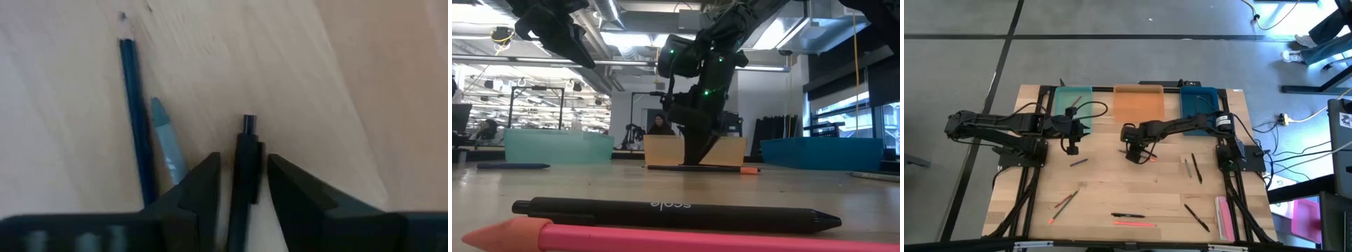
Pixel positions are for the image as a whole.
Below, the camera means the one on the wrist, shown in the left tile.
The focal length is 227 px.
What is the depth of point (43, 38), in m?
0.10
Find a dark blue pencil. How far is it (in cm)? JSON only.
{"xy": [134, 105], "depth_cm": 10.2}
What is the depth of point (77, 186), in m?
0.11
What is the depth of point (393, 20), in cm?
10.7
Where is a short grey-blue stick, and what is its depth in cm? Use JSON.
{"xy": [165, 143], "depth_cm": 10.4}
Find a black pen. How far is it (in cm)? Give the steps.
Location: (245, 157)
Opposite edges: (233, 182), (258, 185)
Span in pixels = sqrt((258 - 233)^2 + (185 - 182)^2) = 25 px
Physical span: about 1.2 cm
Depth = focal length * physical span / span in pixels = 227 * 1.2 / 25 = 10.9 cm
